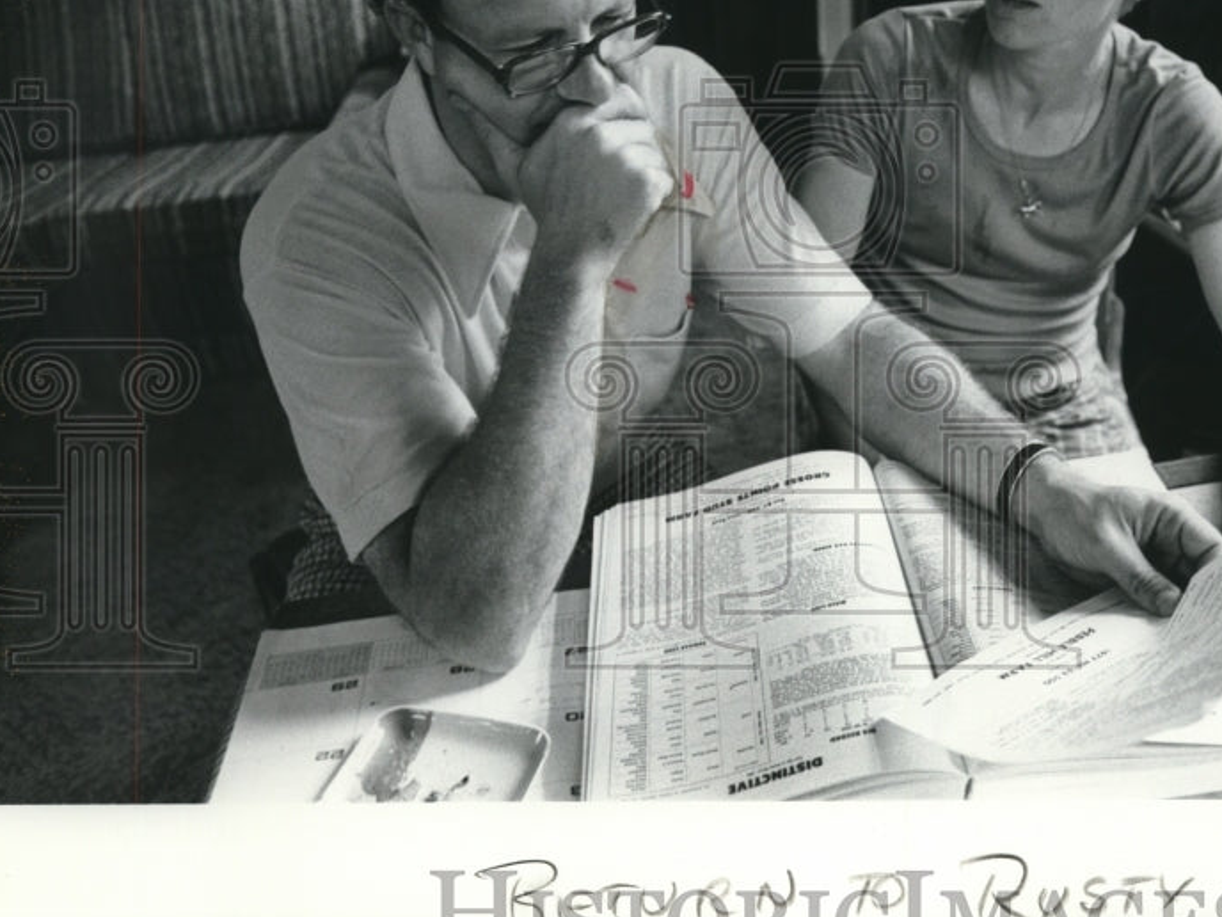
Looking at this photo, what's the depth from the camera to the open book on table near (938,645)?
1.106 m.
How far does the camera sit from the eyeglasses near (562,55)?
1.085 m.
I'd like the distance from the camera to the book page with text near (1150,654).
1.087 m.
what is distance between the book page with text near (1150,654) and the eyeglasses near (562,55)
0.491 m.
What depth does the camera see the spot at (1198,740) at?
1.077 m.
